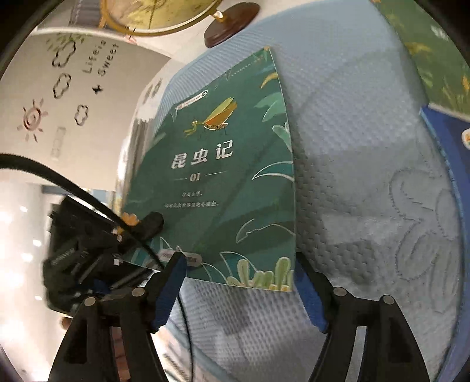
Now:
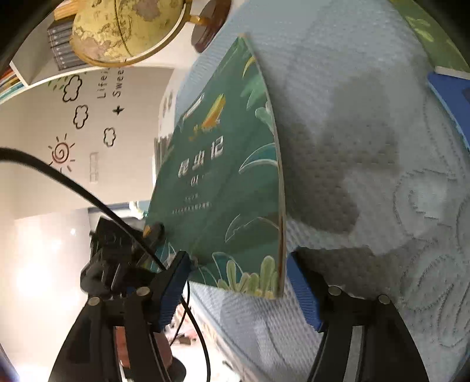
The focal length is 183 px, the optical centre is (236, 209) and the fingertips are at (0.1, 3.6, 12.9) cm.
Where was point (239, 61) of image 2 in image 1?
[259, 72]
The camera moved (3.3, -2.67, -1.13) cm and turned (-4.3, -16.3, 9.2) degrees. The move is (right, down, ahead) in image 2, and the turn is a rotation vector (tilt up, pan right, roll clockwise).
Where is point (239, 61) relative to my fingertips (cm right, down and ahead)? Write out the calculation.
In image 1: (259, 72)
Lens distortion: large, but it has little effect on this depth
Corrected for the turn = (259, 72) rotated by (4.3, 16.3, -9.2) degrees = (291, 32)
Parallax in x = 291 - 239 = 52 px
Pixels from centre = 291 - 236 = 55 px
Depth = (focal length * move right - pixels from centre * move ahead) / parallax = (183 * 3.3 - 55 * (-1.13)) / 52 = (603.9 - (-62.15)) / 52 = 666.05 / 52 = 12.8 cm
Right of the camera ~ 0.3 cm
Down from the camera ~ -13.7 cm
Offset = (right, down, depth) - fingertips = (0.3, -13.7, 12.8) - (0.1, 3.6, 12.9) = (0.2, -17.3, -0.1) cm
Between the fingers? no
